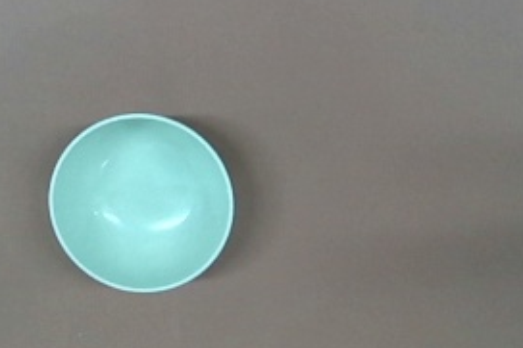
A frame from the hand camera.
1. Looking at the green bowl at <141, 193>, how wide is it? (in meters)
0.138
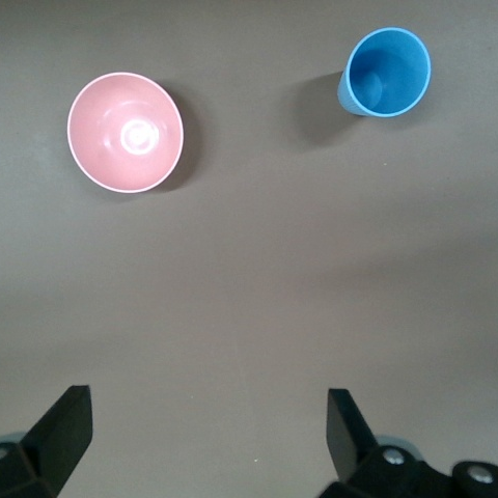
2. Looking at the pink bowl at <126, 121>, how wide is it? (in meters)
0.135
